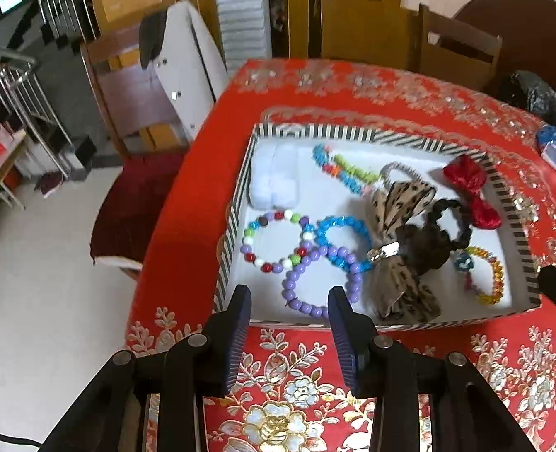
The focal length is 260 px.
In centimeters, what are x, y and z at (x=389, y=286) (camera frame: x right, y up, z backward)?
(9.0, -4.8, -18.9)

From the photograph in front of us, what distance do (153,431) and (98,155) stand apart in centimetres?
208.3

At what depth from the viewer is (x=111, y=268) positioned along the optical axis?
1079 mm

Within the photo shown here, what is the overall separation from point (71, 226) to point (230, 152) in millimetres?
1583

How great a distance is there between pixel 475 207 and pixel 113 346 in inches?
50.58

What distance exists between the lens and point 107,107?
671 mm

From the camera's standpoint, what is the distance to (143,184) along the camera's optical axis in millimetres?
748

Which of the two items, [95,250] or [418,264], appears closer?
[418,264]

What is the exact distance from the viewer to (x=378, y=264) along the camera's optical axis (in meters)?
0.209

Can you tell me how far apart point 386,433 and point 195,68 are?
84.3cm

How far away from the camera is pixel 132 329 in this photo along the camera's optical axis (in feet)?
0.675

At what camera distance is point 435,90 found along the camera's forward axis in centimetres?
42.9

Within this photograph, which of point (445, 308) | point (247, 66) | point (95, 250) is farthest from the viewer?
point (95, 250)

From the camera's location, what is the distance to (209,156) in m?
0.325

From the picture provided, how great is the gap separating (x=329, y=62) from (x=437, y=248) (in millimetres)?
478

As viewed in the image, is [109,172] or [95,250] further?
[109,172]

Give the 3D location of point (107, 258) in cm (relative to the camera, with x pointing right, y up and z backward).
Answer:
(-49.2, -9.0, -61.4)

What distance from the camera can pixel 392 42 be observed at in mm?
692

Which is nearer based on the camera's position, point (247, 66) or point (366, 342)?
point (366, 342)

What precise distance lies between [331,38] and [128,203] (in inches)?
35.99

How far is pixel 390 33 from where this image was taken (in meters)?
0.665

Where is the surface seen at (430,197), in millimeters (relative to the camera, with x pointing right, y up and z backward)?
(135, 26, -198)

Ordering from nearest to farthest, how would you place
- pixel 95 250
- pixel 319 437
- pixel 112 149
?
pixel 319 437 < pixel 95 250 < pixel 112 149
